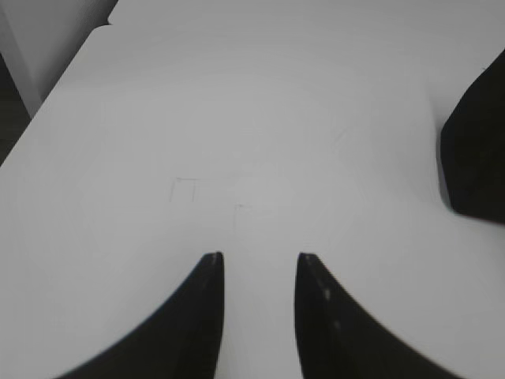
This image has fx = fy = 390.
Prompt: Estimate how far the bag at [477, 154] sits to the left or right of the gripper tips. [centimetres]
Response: right: 17.6 cm

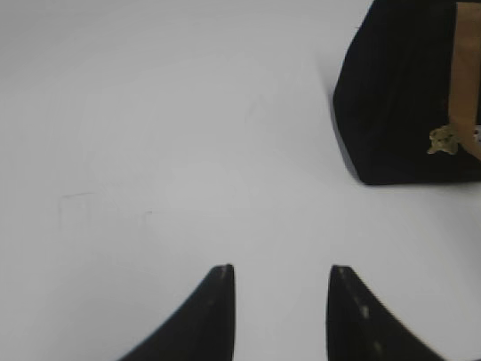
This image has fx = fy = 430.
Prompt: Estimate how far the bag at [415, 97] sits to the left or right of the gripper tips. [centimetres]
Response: right: 9.8 cm

